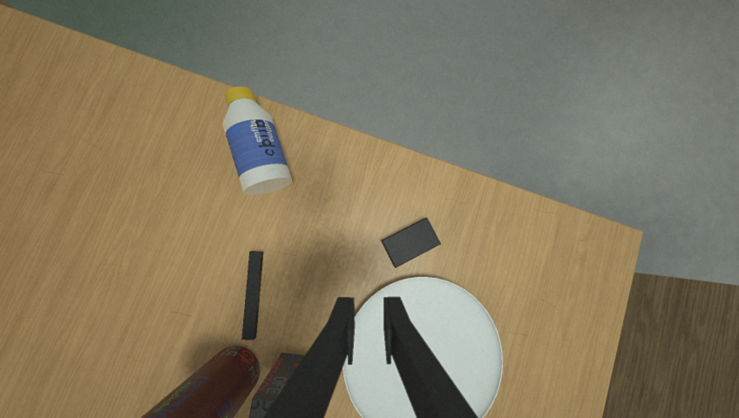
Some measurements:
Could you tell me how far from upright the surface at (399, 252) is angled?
90 deg
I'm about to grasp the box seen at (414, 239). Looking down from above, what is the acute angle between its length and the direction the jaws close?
26 deg
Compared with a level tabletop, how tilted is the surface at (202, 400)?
90 deg
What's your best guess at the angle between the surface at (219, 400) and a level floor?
90 deg
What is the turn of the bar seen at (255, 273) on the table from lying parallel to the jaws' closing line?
87 deg
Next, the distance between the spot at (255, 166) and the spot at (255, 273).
116 mm
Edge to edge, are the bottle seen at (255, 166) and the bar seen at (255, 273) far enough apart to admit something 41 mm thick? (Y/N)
Y
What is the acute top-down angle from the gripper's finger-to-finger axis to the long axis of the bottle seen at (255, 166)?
71 deg
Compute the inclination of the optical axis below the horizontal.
83 deg
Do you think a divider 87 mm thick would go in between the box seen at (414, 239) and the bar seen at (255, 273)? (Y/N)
Y
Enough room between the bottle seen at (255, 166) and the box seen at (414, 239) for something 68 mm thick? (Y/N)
Y
